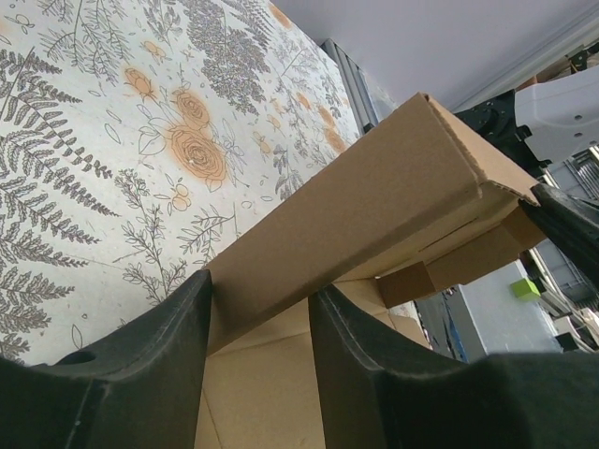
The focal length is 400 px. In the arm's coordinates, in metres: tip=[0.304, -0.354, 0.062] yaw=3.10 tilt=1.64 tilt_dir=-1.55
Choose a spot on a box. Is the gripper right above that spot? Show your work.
Box: at (407, 217)
Where the gripper would land: (261, 279)
Gap right in the image ≈ -0.003 m
Gap up in the image ≈ -0.019 m, ignoring height (the point only appears above the landing spot because of the viewpoint)
Image right, in the arm's axes = (cos(yaw), sin(yaw)) = (cos(3.10), sin(3.10)) = (-0.999, 0.042)
Image up, in the arm's axes = (-sin(yaw), cos(yaw)) = (-0.042, -0.999)
Move = gap right * image right + gap up * image up = -0.003 * (-0.999, 0.042) + (-0.019) * (-0.042, -0.999) = (0.004, 0.019) m
New position = tip + move = (0.304, -0.354) + (0.004, 0.019) = (0.308, -0.335) m
Length of the move = sqrt(0.004^2 + 0.019^2) = 0.019 m
Lined up (within 0.02 m)? 0.019 < 0.02, so yes
